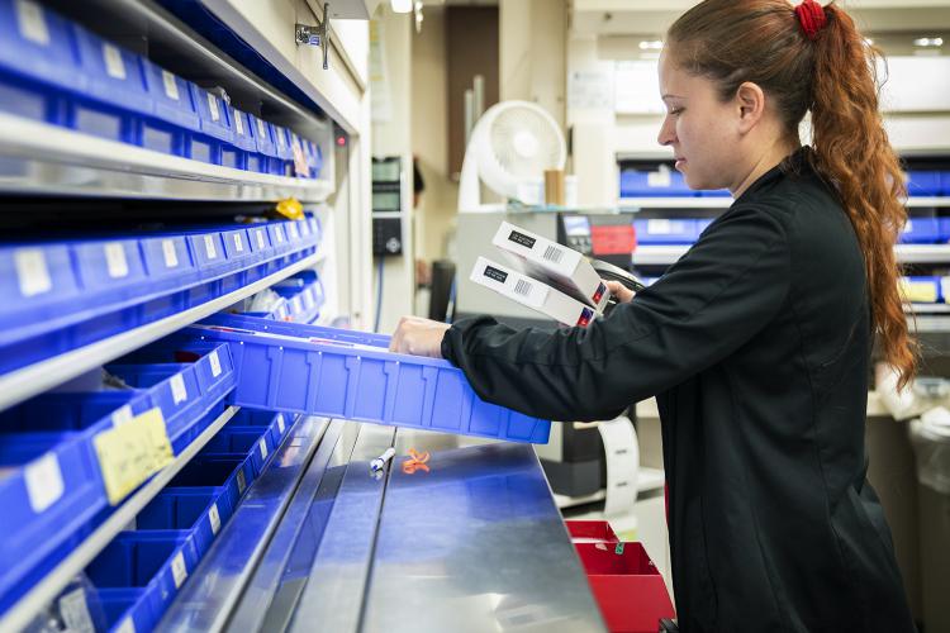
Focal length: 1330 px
length estimate for the yellow sticky note seen at (x=132, y=453): 0.3 feet
the white electric fan seen at (x=508, y=152) camera range: 9.5 feet
the blue bin in background shelf seen at (x=362, y=385) distance from viewpoint: 5.0 feet
camera proximity the white cardboard box seen at (x=531, y=293) vs the yellow sticky note seen at (x=132, y=453): the yellow sticky note
